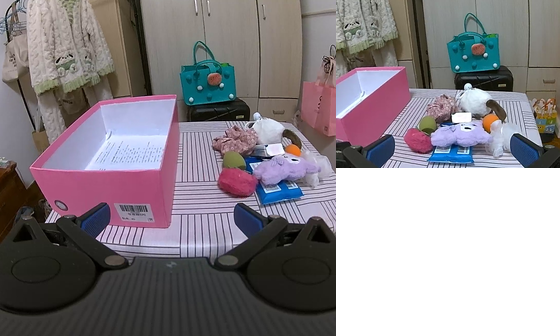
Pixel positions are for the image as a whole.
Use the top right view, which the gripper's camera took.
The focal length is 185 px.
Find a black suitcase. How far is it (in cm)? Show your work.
Position in the image: (483, 78)
Edge pixels: (454, 76), (513, 79)
Apparent size = √((513 - 454)² + (79 - 76)²) = 59 px
True size ≈ 35.3 cm
Distance from the camera = focal length · true size / apparent size = 185 · 35.3 / 59 = 110.7 cm
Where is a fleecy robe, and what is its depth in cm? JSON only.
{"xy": [358, 6], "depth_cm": 95.7}
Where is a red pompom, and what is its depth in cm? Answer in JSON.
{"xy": [418, 140], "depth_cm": 34.2}
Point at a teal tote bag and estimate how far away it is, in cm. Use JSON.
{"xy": [474, 54], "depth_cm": 103.5}
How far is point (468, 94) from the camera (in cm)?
45.4
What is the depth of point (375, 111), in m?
0.390
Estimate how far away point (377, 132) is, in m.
0.399
